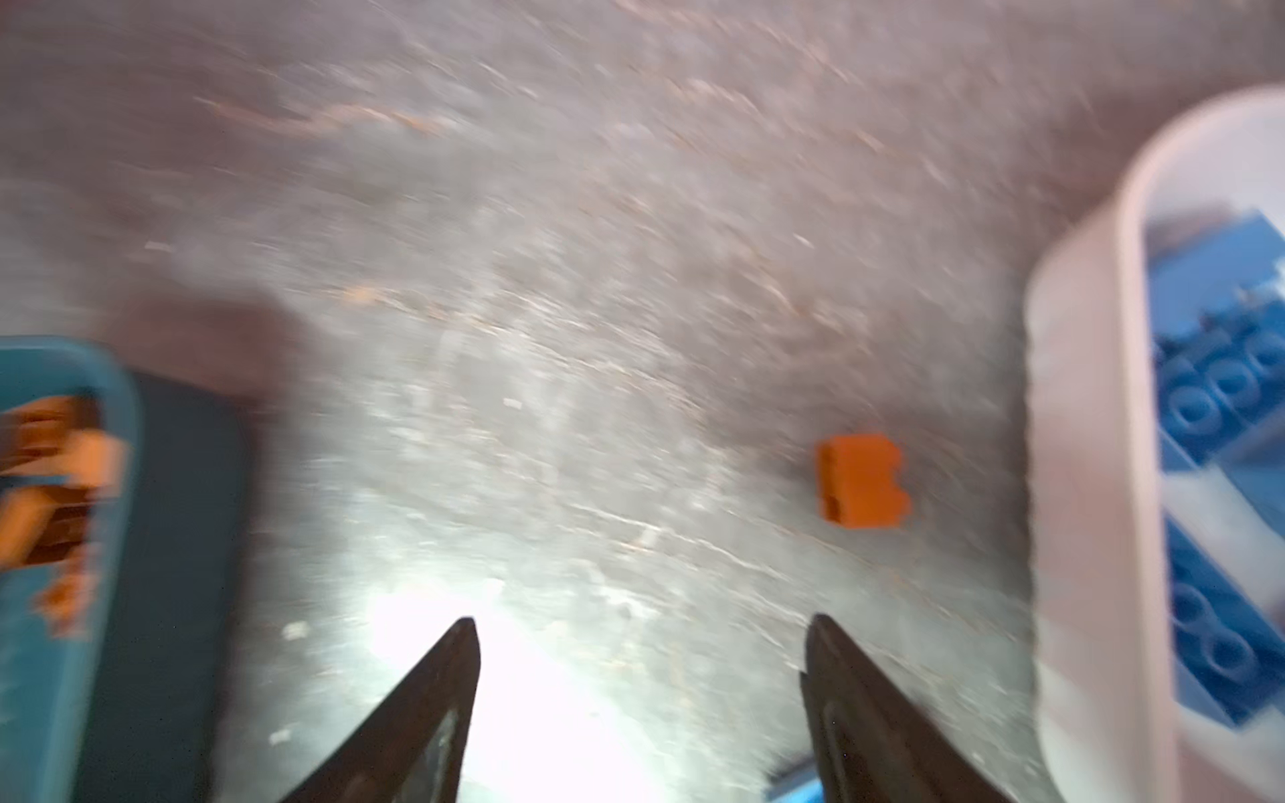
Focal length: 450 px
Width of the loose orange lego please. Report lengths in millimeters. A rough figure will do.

~34 mm

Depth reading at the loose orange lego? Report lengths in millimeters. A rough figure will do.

~166 mm

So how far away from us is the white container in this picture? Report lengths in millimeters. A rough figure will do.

~147 mm

